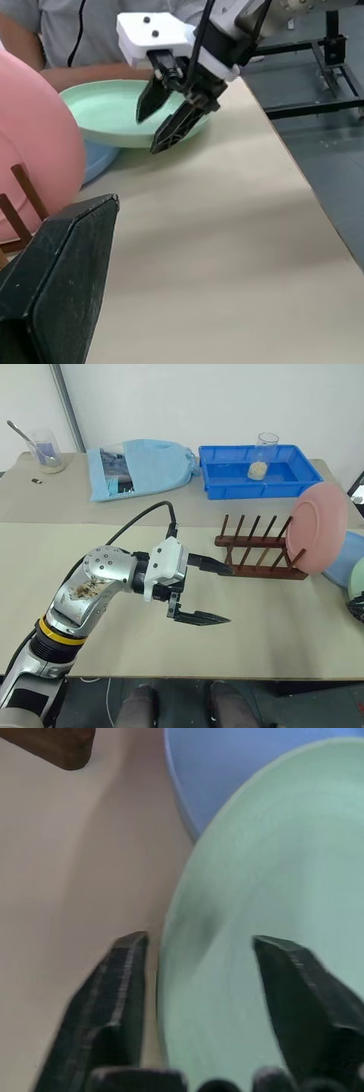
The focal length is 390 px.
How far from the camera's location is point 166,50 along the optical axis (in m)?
0.345

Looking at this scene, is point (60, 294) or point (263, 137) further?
point (263, 137)

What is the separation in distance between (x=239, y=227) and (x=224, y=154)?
0.124 metres

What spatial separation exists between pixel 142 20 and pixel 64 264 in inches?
12.74

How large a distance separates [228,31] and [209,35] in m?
0.017

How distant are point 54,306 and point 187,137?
407mm

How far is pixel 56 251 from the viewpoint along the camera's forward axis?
72 mm

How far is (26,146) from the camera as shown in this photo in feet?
1.033

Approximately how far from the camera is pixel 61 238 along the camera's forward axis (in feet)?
0.246

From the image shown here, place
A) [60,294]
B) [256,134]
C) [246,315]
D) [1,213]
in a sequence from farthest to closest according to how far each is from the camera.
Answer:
[256,134] → [1,213] → [246,315] → [60,294]

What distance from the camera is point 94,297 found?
8.4 centimetres

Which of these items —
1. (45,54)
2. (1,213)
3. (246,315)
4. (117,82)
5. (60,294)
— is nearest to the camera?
(60,294)

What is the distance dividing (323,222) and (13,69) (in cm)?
27.0

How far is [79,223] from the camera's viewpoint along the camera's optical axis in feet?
0.264

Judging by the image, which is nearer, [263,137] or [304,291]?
[304,291]

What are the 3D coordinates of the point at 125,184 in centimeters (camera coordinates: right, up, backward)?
(-6.1, -0.4, -43.2)

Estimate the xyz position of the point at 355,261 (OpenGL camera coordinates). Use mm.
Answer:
(130, -59, -278)

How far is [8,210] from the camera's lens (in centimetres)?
32.6

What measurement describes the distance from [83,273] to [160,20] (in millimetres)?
322

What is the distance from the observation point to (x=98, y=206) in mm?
94

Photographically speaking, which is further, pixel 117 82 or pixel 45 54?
pixel 45 54

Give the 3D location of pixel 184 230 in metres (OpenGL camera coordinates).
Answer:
(0.003, -0.044, -0.348)

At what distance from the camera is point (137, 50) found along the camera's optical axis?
339 millimetres
